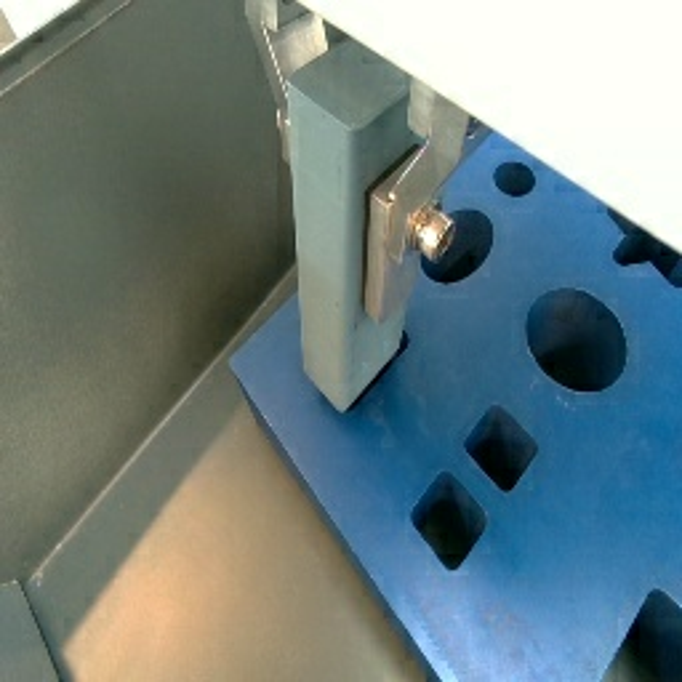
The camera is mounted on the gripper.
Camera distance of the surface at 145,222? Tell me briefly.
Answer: From the lens, the surface at 145,222 is about 217 millimeters away.
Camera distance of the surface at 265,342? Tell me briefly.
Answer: From the lens, the surface at 265,342 is about 207 millimeters away.
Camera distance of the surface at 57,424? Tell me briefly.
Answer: From the lens, the surface at 57,424 is about 211 millimeters away.
